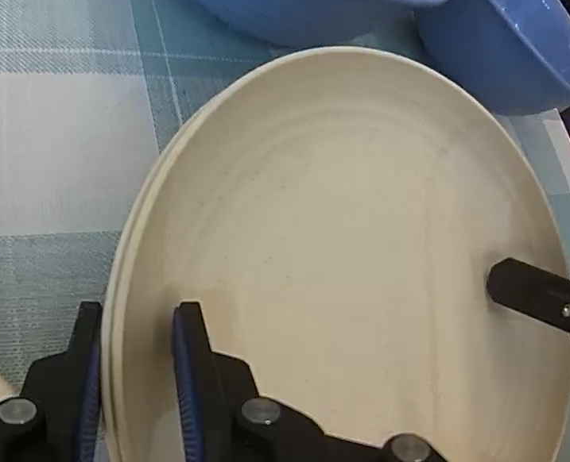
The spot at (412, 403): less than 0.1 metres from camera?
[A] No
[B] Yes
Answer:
[A]
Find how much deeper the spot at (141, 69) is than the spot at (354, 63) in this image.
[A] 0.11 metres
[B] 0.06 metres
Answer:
[B]
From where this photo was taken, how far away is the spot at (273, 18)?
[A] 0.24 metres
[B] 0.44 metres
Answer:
[A]
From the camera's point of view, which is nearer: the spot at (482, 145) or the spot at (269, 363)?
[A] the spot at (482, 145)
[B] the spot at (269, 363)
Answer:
[B]
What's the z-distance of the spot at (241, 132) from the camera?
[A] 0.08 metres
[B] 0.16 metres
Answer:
[B]
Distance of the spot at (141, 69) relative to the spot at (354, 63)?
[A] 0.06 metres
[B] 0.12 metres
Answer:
[B]
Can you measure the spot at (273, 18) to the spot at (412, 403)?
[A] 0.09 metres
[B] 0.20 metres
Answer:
[B]
